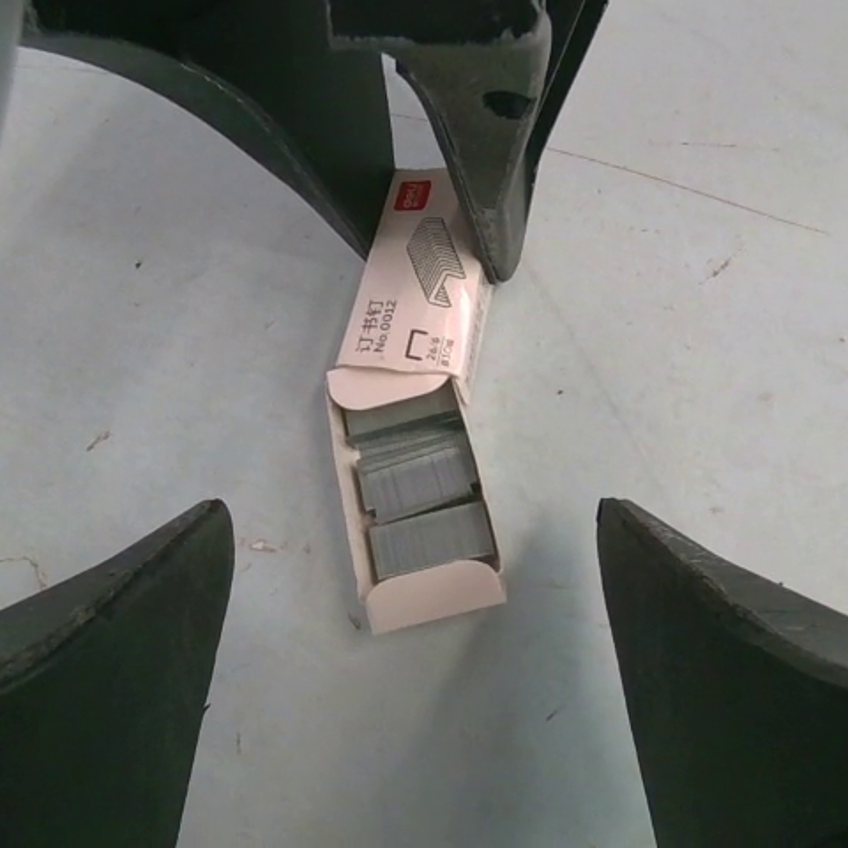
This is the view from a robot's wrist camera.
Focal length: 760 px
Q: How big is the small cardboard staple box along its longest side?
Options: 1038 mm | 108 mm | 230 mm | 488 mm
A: 108 mm
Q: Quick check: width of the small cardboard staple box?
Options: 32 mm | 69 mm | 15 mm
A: 32 mm
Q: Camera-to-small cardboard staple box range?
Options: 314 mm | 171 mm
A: 171 mm
